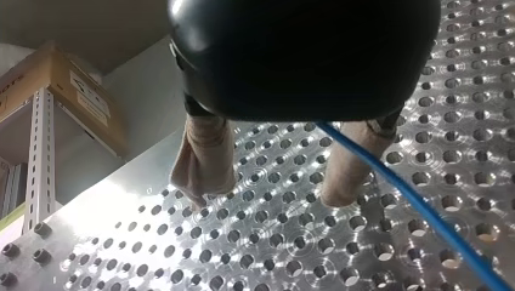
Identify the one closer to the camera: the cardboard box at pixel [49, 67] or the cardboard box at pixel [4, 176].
cardboard box at pixel [4, 176]
